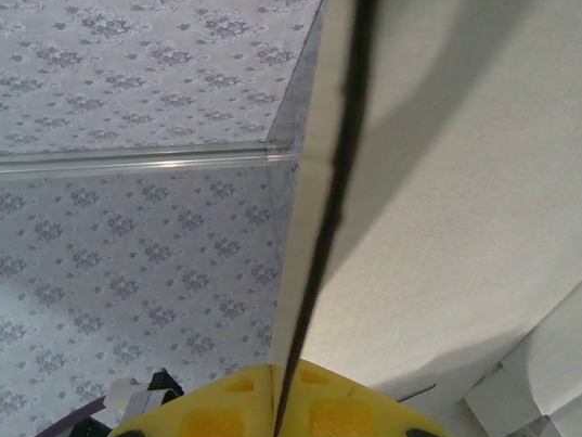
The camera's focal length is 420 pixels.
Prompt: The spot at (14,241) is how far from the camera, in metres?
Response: roughly 0.735 metres

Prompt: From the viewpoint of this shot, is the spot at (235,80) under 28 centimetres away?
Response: no

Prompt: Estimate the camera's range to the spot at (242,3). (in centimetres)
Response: roughly 44.3 centimetres

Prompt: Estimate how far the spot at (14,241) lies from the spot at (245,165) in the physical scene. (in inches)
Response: roughly 17.7 inches

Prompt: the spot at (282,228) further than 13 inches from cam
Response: yes

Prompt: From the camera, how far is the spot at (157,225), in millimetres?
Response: roughly 794 millimetres

